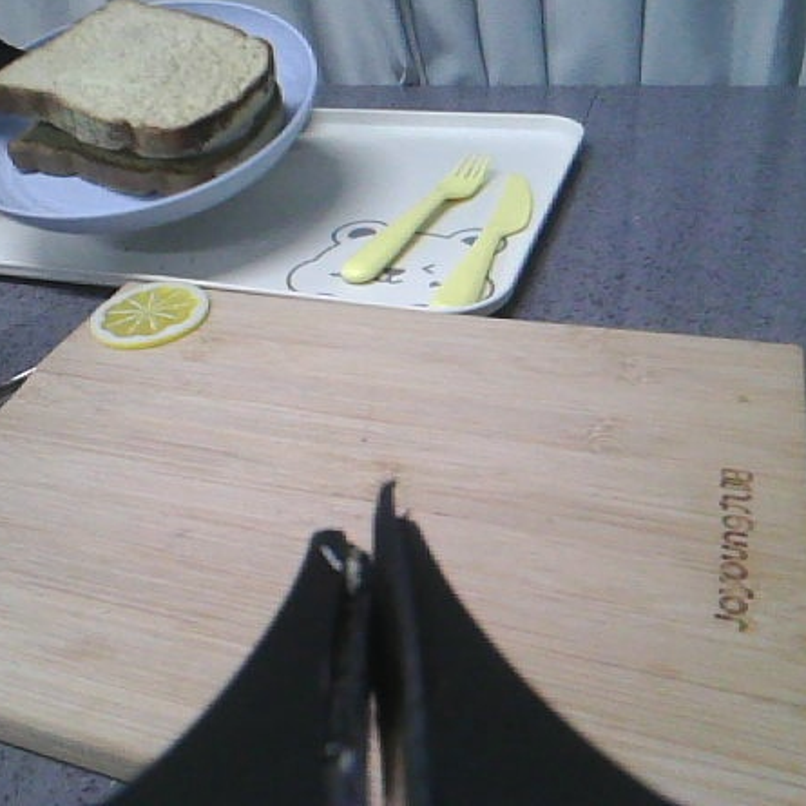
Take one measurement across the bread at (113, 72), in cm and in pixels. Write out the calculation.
Physical size: about 15.6 cm
Endpoints: (27, 52), (268, 110)
Size in pixels = sqrt((268 - 27)^2 + (110 - 52)^2) = 248 px
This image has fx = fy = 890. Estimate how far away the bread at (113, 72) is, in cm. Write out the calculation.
Distance = focal length * physical size / size in pixels = 890 * 15.6 / 248 = 56.0 cm
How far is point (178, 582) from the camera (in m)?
0.299
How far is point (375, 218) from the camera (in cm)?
54.6
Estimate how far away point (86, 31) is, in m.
0.558
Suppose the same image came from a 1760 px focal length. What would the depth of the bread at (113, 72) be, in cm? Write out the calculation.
Distance = focal length * physical size / size in pixels = 1760 * 15.6 / 248 = 110.7 cm
